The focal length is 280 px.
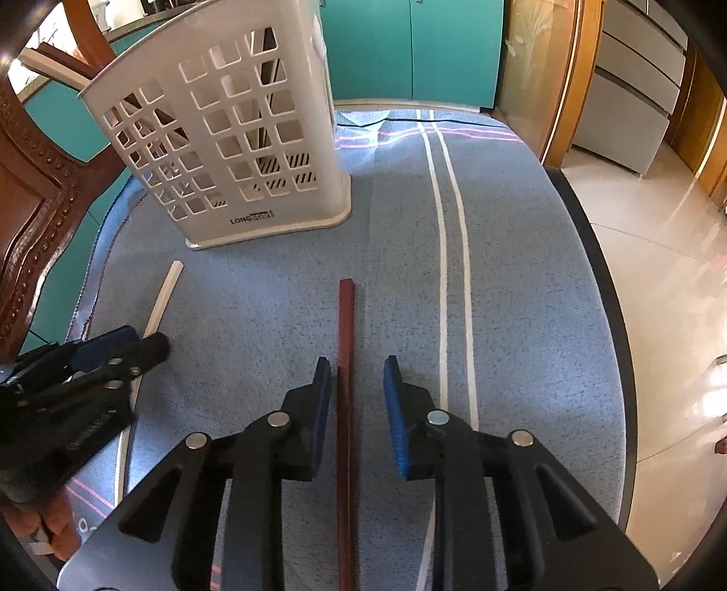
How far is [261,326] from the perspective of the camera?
14.3 centimetres

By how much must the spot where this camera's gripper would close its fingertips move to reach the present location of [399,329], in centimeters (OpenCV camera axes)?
(1.8, -2.0, 0.4)

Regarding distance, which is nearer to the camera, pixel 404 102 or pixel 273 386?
pixel 273 386

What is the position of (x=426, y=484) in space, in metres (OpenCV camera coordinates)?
(0.028, 0.078, 0.094)

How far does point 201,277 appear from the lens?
16.7 centimetres

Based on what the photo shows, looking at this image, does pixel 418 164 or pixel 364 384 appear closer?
pixel 364 384

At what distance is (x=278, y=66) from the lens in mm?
88

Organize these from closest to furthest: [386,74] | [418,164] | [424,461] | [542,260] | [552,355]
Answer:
1. [424,461]
2. [552,355]
3. [542,260]
4. [418,164]
5. [386,74]

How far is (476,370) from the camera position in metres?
0.12

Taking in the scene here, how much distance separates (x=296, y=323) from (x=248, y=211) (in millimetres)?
80

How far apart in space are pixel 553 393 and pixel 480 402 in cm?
3.8

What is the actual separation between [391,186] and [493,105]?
1.40 m

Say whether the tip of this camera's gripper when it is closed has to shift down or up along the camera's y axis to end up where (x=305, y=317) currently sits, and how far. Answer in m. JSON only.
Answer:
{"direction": "up", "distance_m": 0.025}

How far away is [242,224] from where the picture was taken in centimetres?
17.0

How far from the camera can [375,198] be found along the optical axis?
179 millimetres

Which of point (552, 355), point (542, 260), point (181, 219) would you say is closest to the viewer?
point (552, 355)

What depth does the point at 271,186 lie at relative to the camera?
0.485 feet

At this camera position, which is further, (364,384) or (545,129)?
(545,129)

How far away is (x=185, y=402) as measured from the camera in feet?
0.41

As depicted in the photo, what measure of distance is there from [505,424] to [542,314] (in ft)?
0.19

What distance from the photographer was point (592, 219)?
0.73 metres

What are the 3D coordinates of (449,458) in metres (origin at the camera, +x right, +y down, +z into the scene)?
(0.023, 0.042, 0.061)

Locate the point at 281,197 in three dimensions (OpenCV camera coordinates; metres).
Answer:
(-0.047, -0.058, 0.154)

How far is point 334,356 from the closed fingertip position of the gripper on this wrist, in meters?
0.01

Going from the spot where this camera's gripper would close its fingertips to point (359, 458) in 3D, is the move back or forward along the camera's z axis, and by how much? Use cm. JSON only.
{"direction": "back", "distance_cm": 2.5}

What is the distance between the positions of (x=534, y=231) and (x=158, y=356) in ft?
0.79
